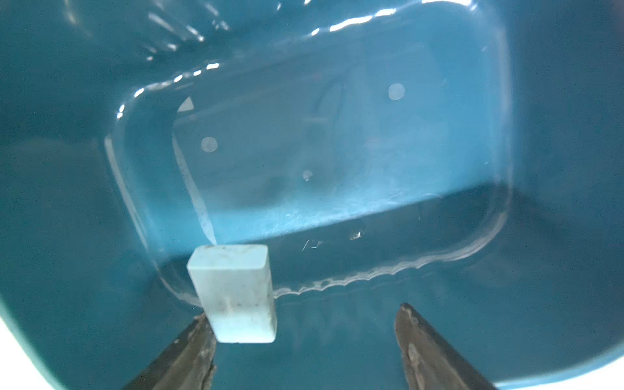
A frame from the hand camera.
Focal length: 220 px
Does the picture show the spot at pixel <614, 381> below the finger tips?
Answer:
yes
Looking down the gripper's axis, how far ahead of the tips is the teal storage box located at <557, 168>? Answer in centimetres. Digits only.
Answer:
3.3
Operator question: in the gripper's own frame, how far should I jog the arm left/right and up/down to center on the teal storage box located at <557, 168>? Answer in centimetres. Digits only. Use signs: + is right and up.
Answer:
[11.6, 5.1]
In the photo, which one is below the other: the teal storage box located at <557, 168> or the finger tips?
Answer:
the finger tips
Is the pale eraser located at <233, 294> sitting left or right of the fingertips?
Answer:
left
